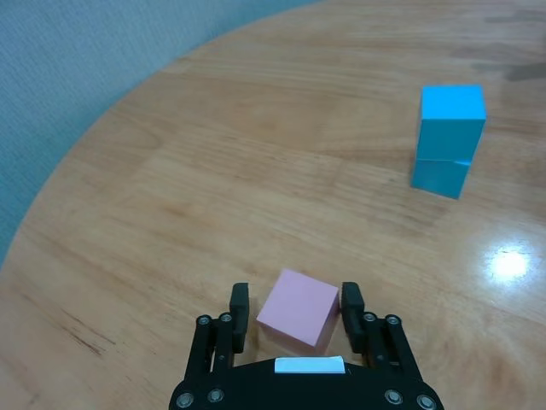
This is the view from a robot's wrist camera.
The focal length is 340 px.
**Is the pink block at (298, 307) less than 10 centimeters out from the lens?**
No.

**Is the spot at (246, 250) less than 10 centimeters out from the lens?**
No.

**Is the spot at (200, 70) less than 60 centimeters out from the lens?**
Yes.

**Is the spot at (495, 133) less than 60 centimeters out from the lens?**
Yes.

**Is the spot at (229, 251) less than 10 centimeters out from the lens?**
No.

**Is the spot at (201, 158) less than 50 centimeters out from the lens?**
Yes.

